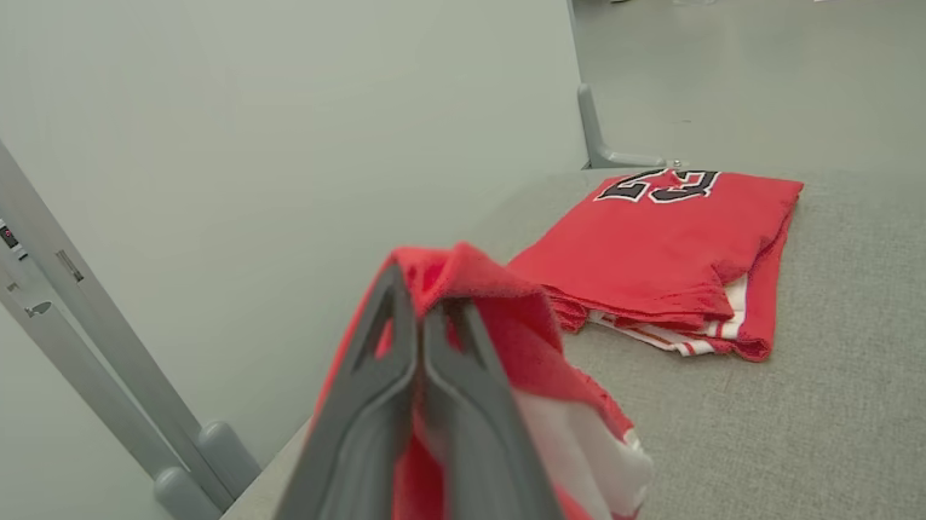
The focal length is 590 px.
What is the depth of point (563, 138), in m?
1.217
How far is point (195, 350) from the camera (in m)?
0.655
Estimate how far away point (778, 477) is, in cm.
30.1
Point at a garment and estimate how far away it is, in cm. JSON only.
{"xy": [651, 264], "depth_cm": 44.4}
